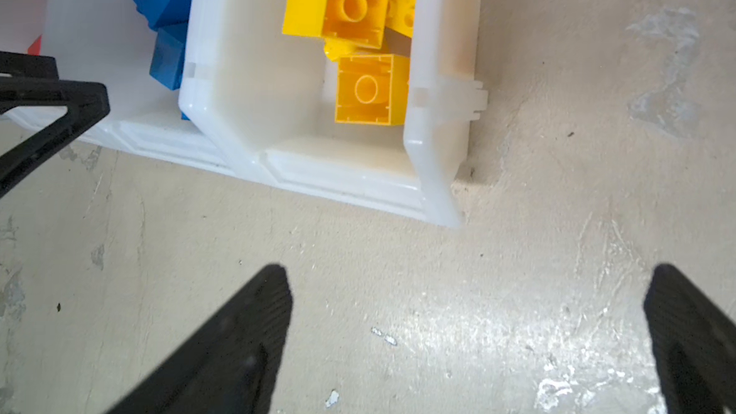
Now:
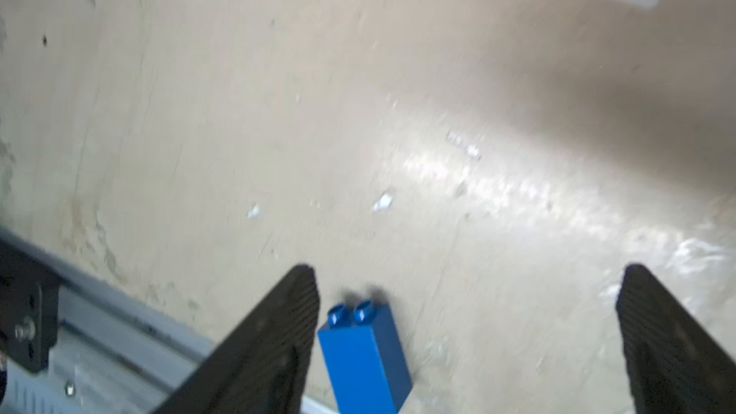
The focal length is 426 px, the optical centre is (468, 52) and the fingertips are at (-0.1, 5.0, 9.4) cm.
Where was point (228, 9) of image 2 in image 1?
[206, 256]
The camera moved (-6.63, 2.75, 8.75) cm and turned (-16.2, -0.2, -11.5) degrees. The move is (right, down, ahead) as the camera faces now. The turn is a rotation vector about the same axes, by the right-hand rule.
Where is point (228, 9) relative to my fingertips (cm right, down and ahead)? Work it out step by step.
Same point in image 1: (206, 256)
Lens distortion: small, but non-square pixels can throw off triangulation
Depth ~ 22.0 cm
Right of the camera = (x - centre x) * depth / focal length = (228 - 468) * 22.0 / 426 = -12.4 cm
Down from the camera = (y - centre y) * depth / focal length = (9 - 52) * 22.0 / 426 = -2.2 cm
From the fingertips = (right, down, depth) - fingertips = (-12.4, -2.2, 22.0) - (-0.1, 5.0, 9.4) = (-12.3, -7.2, 12.6) cm
Would the fingertips close on that exact spot? no
